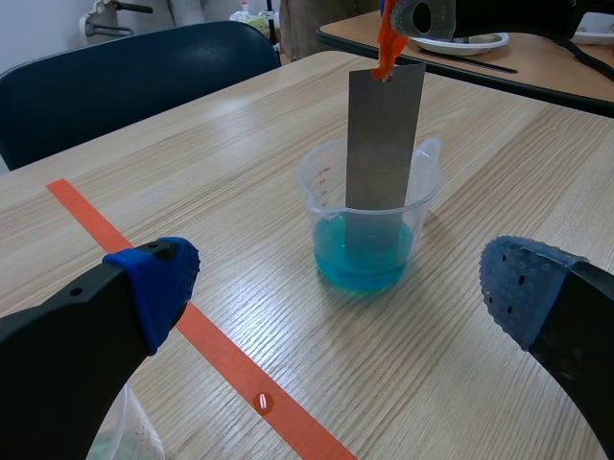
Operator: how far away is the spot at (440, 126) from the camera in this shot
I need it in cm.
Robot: 46.6
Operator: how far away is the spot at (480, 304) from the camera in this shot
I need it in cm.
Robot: 26.9
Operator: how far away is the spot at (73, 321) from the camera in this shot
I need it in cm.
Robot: 6.9
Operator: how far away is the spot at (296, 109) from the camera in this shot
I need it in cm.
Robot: 52.0
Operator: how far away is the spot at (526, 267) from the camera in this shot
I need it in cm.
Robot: 9.0
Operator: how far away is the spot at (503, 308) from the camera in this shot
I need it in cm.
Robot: 10.0
